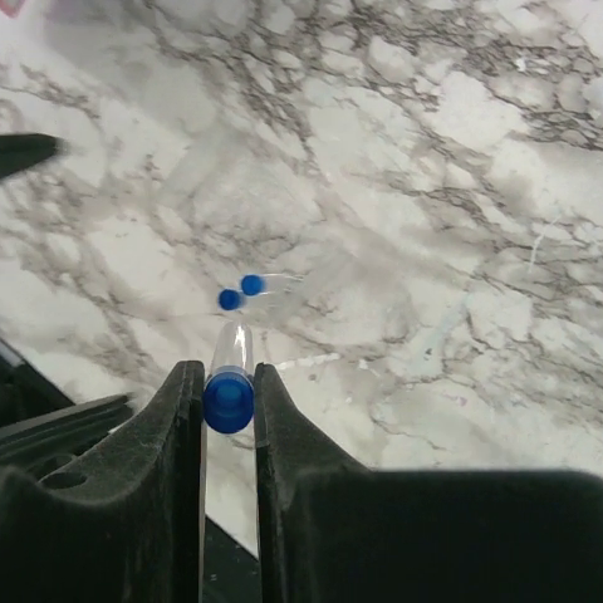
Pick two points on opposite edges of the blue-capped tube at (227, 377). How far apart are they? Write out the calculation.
True size ≈ 1.0 cm
Edge pixels: (209, 377), (251, 377)
Size in pixels = 251 − 209 = 42 px
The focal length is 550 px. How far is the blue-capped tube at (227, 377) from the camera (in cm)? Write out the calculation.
Depth = focal length × true size / size in pixels = 550 × 1.0 / 42 = 13.1 cm
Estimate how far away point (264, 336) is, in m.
0.418
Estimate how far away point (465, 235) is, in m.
0.363
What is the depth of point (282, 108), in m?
0.406
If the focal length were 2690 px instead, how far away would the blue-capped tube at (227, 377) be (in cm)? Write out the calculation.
Depth = focal length × true size / size in pixels = 2690 × 1.0 / 42 = 64.0 cm
